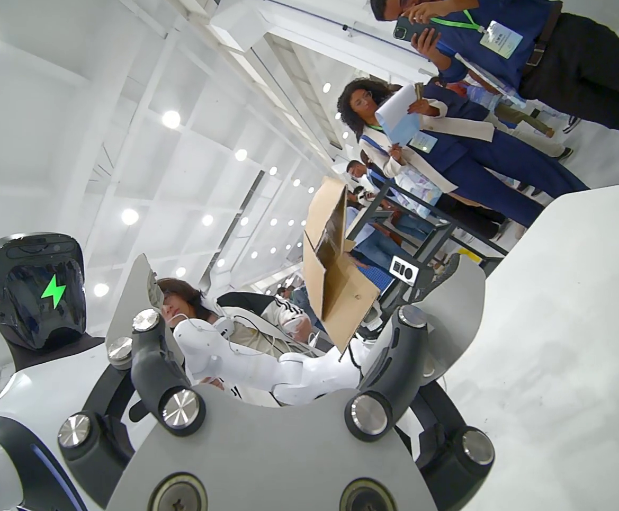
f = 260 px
- camera depth of the spot at (295, 214): 644 cm
- measured depth of the spot at (56, 393): 31 cm
- the spot at (129, 137) camera range: 277 cm
- the spot at (55, 55) z-depth: 183 cm
- measured depth of the spot at (111, 100): 236 cm
- viewer distance to the spot at (155, 61): 258 cm
